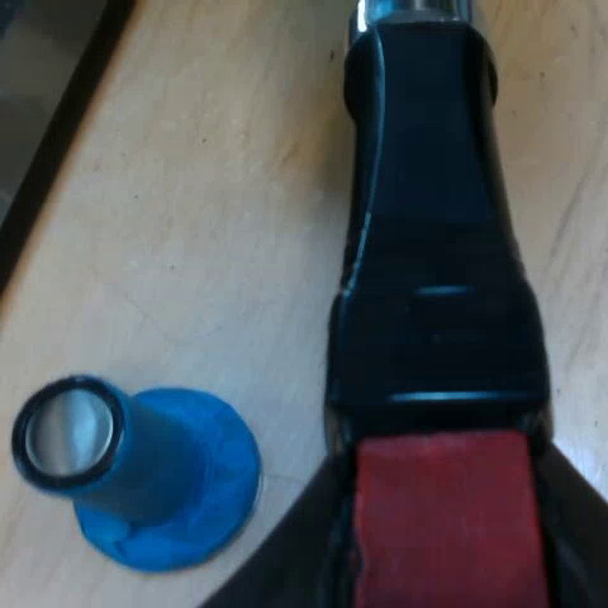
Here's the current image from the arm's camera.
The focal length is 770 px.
Q1. Estimate the real-world distance between the holder at [431, 253] and the blue tamper at [139, 475]. Roughly is fine.
A1. about 4 inches

